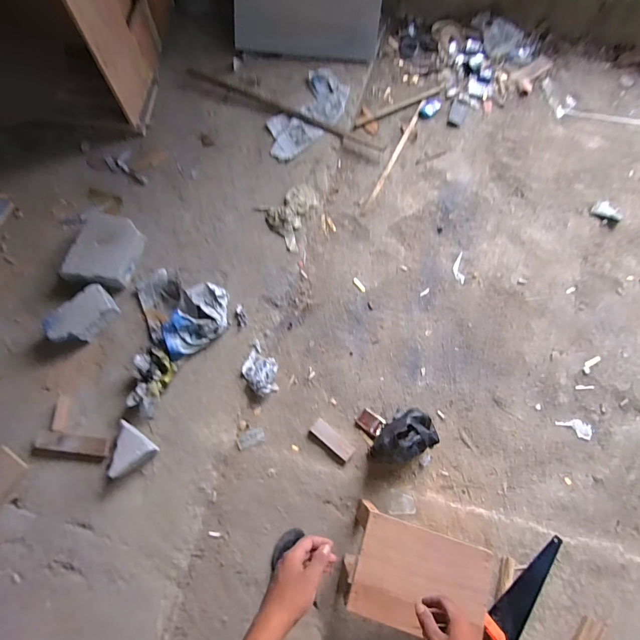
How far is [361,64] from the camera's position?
1630 millimetres

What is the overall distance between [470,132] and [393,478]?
1389mm

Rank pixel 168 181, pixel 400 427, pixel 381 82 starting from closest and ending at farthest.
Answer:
1. pixel 400 427
2. pixel 168 181
3. pixel 381 82

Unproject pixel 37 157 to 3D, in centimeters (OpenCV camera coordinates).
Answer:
(-122.5, -70.5, 161.3)

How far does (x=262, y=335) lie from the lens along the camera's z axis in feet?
4.154

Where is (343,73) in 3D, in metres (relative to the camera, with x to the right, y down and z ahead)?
(0.100, -1.059, 1.598)

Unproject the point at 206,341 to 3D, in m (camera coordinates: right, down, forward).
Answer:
(-0.371, 0.072, 1.220)

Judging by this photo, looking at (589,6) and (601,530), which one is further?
(589,6)

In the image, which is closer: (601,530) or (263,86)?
(601,530)

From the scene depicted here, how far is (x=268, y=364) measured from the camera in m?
1.222

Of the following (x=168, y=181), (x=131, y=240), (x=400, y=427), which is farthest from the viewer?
(x=168, y=181)

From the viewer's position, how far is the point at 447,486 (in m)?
1.181

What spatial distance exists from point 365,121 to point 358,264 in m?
0.652

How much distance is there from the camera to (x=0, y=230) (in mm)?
1316

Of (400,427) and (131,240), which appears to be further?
(131,240)

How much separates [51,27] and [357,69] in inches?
49.83

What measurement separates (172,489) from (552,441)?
3.992ft

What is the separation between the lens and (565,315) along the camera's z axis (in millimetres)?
1345

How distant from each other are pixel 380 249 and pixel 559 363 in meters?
0.743

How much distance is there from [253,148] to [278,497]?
1.277 m

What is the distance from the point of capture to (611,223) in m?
1.442

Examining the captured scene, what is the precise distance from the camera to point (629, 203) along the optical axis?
1449 mm

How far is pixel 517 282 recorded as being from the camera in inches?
53.95
